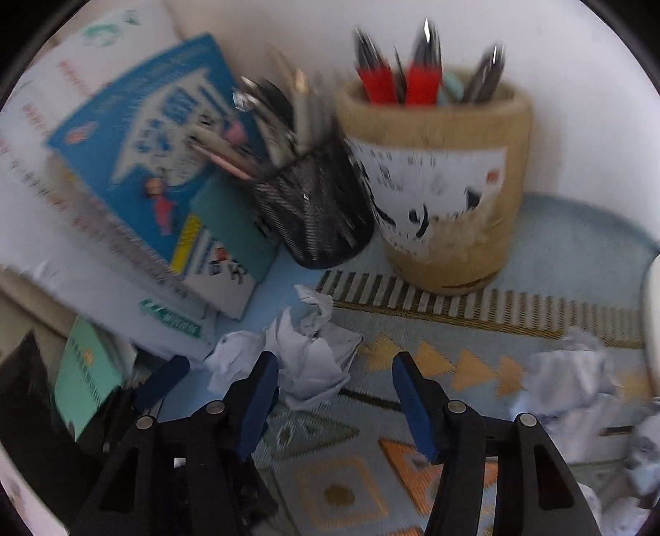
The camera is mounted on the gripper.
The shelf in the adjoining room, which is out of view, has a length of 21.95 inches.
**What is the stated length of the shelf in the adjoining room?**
21.95 inches.

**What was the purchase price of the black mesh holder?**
The price of the black mesh holder cannot be determined from the photograph.

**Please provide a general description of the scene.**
Two containers filled with pens and similar items stand on a patterned blue-grey cloth, with crumpled white pieces lying nearby. Printed materials, including a blue item with a cartoon figure, appear at the left. Dark gripper fingers extend into the view from the bottom.

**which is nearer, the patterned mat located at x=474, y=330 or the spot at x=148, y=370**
The patterned mat located at x=474, y=330.

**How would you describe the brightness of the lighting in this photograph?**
The lighting is rather dim and uneven, with the left side and lower part of the scene noticeably darker.

